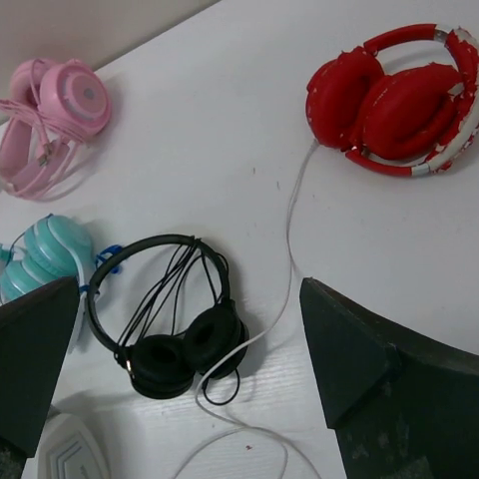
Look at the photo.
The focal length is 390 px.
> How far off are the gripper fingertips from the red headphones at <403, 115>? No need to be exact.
Distance from the claw tips to the red headphones at <403, 115> is estimated at 305 millimeters.
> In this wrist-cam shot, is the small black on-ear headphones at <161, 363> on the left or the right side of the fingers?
Relative to the gripper, the small black on-ear headphones at <161, 363> is on the left.
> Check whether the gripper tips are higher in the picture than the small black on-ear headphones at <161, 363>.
Yes.
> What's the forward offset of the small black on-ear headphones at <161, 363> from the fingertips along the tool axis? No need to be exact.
Projected onto the approach axis, the distance from the fingertips to the small black on-ear headphones at <161, 363> comes to 71 millimeters.
